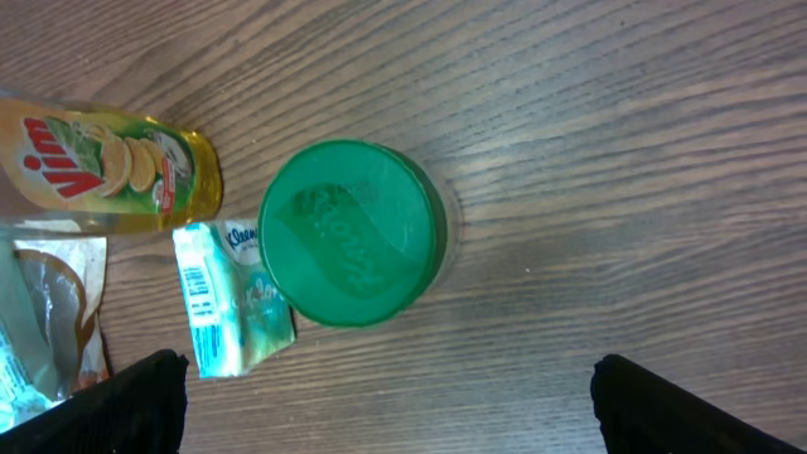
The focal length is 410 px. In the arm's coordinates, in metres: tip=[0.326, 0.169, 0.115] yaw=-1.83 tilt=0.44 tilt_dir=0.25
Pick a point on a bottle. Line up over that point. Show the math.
Bottle: pixel (107, 174)
Where the gripper would land: (453, 281)
Error right in the image ~ -0.143 m
Error up in the image ~ 0.053 m
Image right, in the arm's axes = (cos(yaw), sin(yaw)) = (cos(-1.83), sin(-1.83)) = (-0.256, -0.967)
Image up, in the arm's axes = (-sin(yaw), cos(yaw)) = (0.967, -0.256)
Move = error right * image right + error up * image up = -0.143 * (-0.256, -0.967) + 0.053 * (0.967, -0.256) = (0.088, 0.125) m
New position = tip + move = (0.326, 0.169) + (0.088, 0.125) = (0.414, 0.294) m
Length of the move = sqrt(0.088**2 + 0.125**2) = 0.153 m
Lined up to begin with (within 0.02 m)? 0.153 >= 0.02, so no
